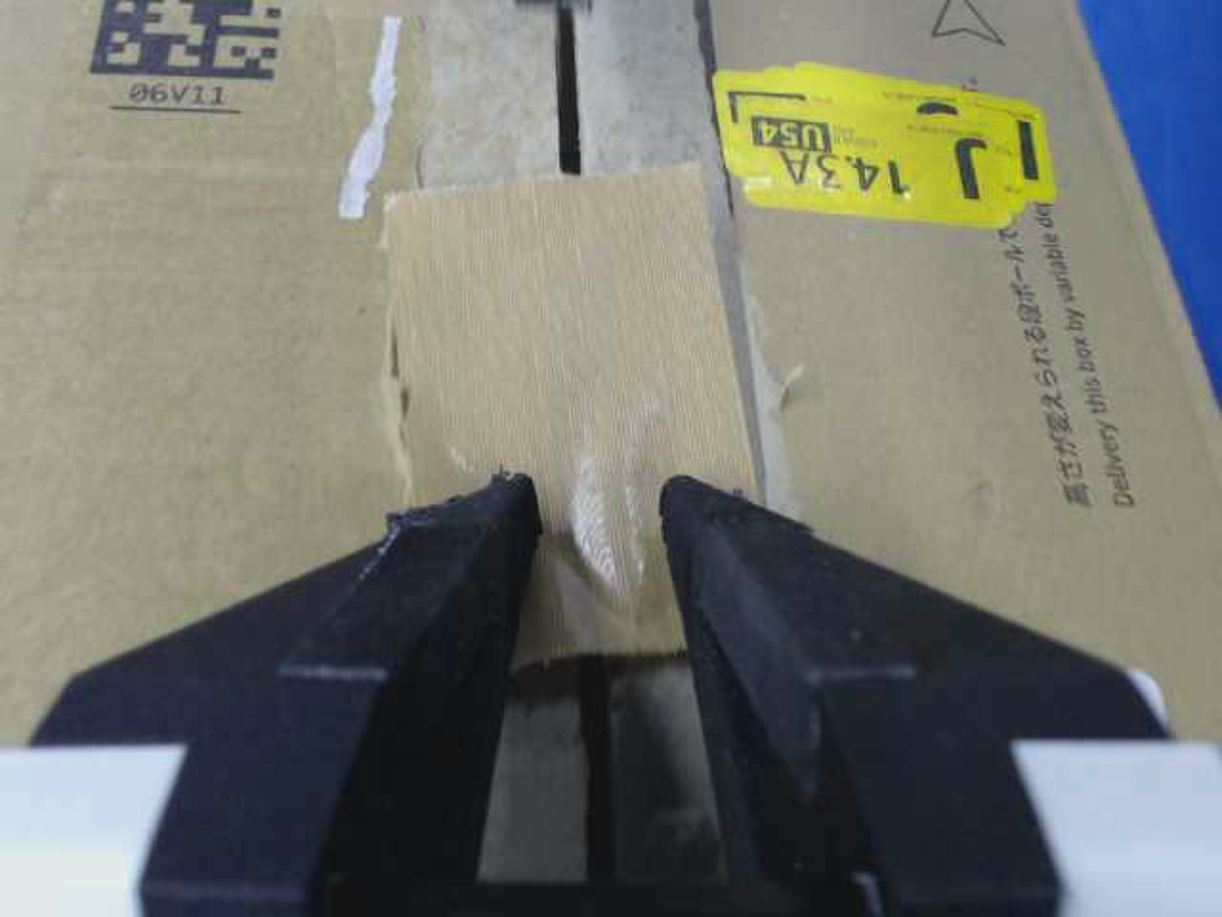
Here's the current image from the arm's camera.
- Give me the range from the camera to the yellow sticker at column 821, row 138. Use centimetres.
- around 21.4 centimetres
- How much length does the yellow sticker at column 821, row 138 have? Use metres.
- around 0.061 metres
